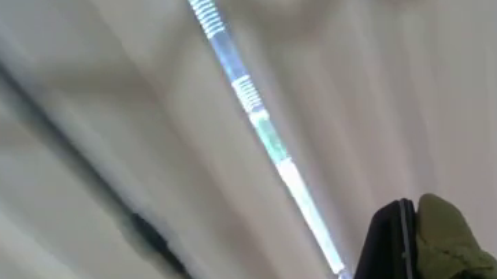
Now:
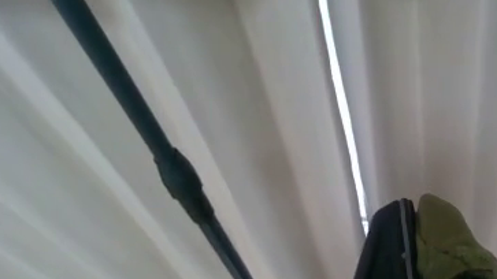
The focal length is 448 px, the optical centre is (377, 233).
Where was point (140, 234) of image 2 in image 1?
out of view
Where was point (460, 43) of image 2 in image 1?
[363, 73]
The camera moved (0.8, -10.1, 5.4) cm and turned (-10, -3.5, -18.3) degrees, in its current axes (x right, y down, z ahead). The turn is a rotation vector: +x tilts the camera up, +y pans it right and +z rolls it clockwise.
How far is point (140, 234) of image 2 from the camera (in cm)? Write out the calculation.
Same point in image 1: out of view, so can't triangulate
Depth ≈ 90.9 cm
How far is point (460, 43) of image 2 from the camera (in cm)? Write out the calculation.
Same point in image 1: (363, 73)
Lens distortion: small
Corrected for the turn = (363, 73) rotated by (10, 3.5, 18.3) degrees = (458, -13)
Disparity in y = -13 - 43 = -56 px
Pixels from centre = -13 - 233 = -246 px
Depth = (focal length × move down - pixels from centre × move ahead) / disparity = (448 × (-10.1) - (-246) × 5.4) / (-56) = (-4524.8 - (-1328.4)) / (-56) = -3196.4 / (-56) = 57.1 cm
